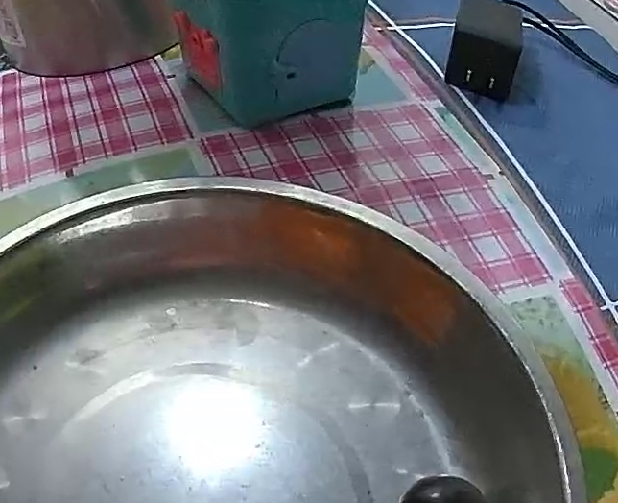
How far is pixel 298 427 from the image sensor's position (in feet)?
0.618

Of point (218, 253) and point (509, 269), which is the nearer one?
point (218, 253)

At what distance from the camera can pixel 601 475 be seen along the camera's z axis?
0.186 meters

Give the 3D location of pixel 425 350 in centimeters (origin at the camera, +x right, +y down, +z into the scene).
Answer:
(4.0, 3.2, 19.8)

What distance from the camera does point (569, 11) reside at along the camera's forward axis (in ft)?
1.433

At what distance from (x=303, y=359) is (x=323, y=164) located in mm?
104

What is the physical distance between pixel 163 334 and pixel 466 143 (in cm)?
18.1

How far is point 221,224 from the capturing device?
0.699ft

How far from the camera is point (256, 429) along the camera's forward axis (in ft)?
0.613

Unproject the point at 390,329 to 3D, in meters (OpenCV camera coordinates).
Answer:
(0.029, 0.026, 0.205)

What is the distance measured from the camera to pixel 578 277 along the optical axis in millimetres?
244

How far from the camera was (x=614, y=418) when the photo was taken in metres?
0.202

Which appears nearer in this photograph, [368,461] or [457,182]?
[368,461]

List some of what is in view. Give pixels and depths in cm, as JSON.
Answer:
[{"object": "steel plate", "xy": [545, 392], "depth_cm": 16.9}]

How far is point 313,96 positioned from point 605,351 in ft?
0.573

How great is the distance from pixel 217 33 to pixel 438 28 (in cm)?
18.6

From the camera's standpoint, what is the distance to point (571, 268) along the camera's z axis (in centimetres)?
24.7

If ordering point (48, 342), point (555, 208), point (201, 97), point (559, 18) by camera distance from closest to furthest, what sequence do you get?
point (48, 342) < point (555, 208) < point (201, 97) < point (559, 18)
